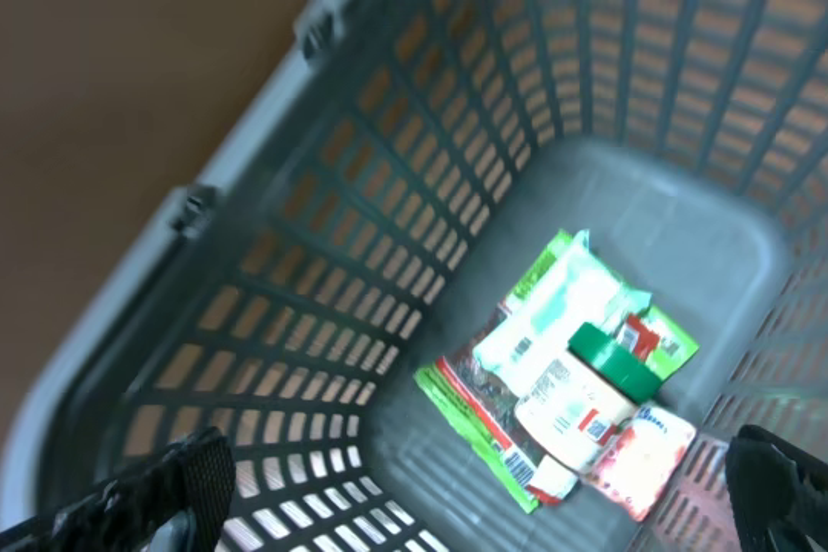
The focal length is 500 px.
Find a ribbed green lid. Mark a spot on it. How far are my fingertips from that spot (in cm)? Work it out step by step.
Where the fingertips would meet: pixel (477, 453), depth: about 9.5 cm
Ribbed green lid: pixel (595, 347), depth: about 32.4 cm
Ahead = object depth - fingertip depth = 32.4 - 9.5 = 22.9 cm
Right of the fingertips: about 7.4 cm
Down from the fingertips: about 1.2 cm
Straight-line distance = sqrt(ahead^2 + right^2 + down^2) = sqrt(22.9^2 + 7.4^2 + 1.2^2) = 24.1 cm
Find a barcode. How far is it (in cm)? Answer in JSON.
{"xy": [517, 462], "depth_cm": 37.8}
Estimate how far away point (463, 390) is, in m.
0.401
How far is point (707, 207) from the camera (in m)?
0.409
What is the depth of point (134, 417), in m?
0.250
